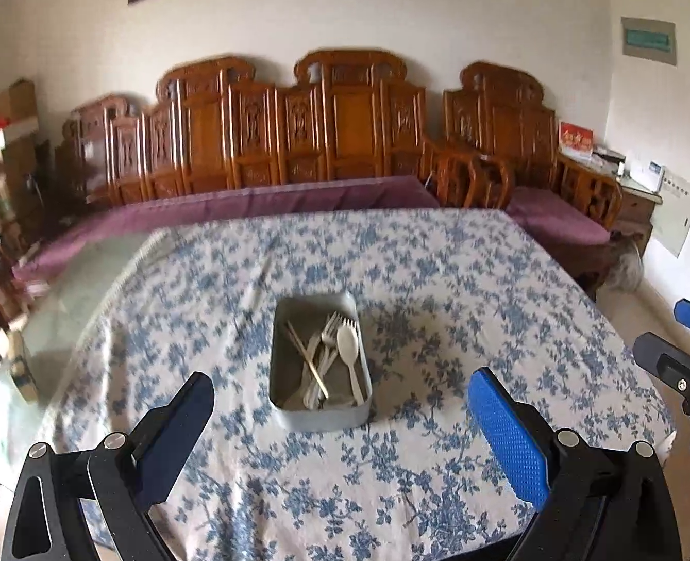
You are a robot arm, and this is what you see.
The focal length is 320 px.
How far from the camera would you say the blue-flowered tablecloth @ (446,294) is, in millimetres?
577 mm
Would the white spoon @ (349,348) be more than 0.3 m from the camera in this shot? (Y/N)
Y
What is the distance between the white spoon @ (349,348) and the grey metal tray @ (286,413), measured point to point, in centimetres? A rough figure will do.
15 cm
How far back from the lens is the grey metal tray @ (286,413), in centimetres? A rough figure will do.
33 cm
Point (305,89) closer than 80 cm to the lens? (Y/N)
N
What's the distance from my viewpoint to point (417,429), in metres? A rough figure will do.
0.36 m
